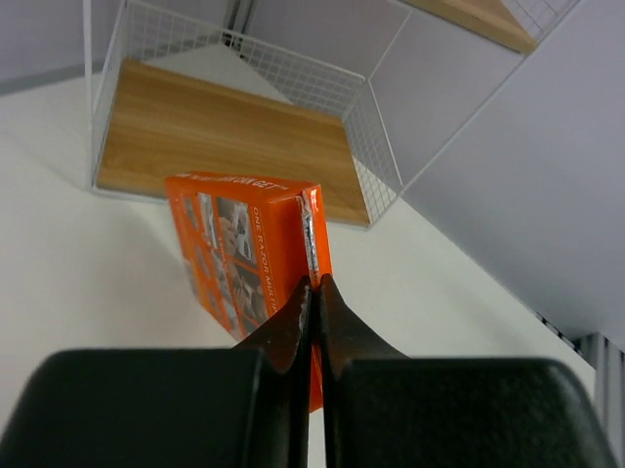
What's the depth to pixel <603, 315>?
541 mm

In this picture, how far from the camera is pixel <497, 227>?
551 mm

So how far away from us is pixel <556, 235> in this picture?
516 mm

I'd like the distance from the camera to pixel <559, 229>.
510 mm

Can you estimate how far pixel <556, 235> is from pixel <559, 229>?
10 mm

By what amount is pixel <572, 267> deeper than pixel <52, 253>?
228 mm

